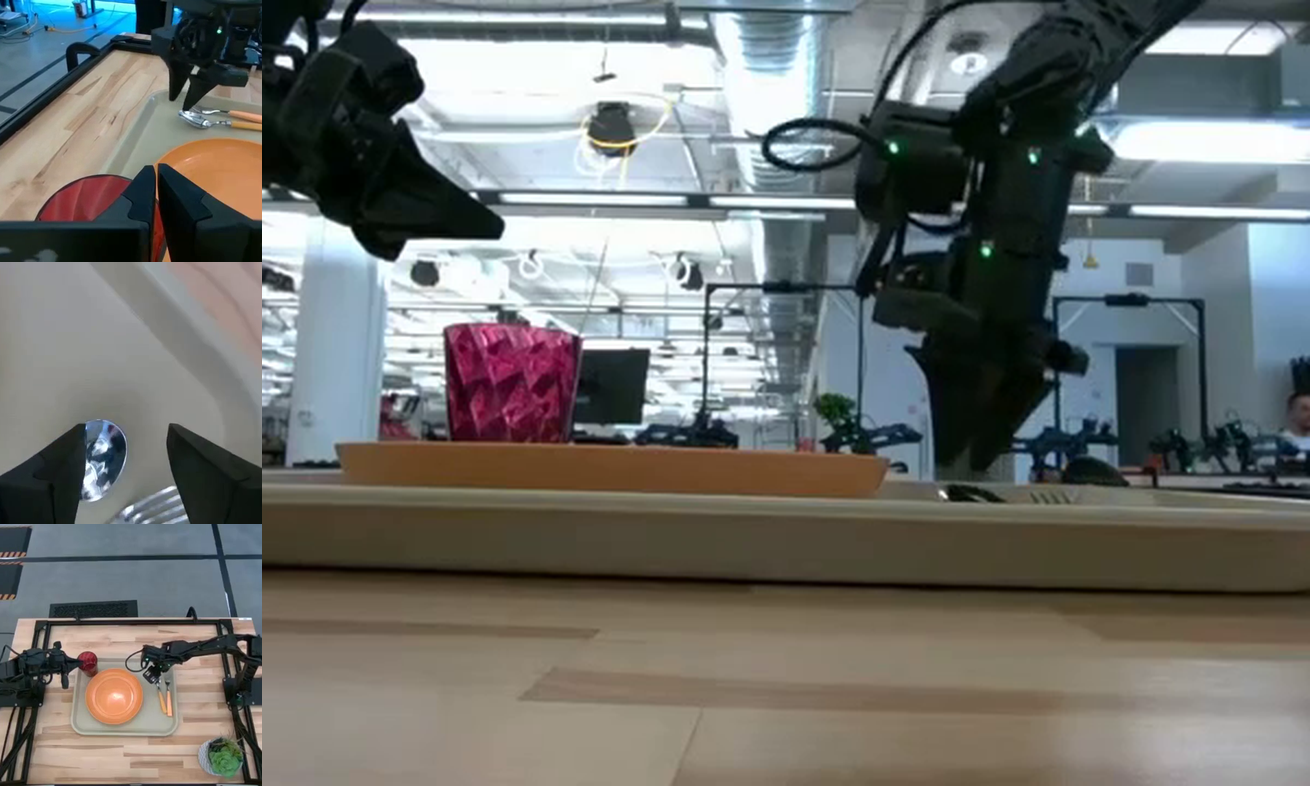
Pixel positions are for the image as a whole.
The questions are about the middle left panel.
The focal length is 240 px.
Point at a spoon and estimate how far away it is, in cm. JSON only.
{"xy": [101, 458], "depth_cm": 13.8}
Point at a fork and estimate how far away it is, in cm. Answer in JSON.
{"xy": [155, 506], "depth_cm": 14.3}
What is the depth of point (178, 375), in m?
0.14
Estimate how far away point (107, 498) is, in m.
0.14
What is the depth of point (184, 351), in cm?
13.4
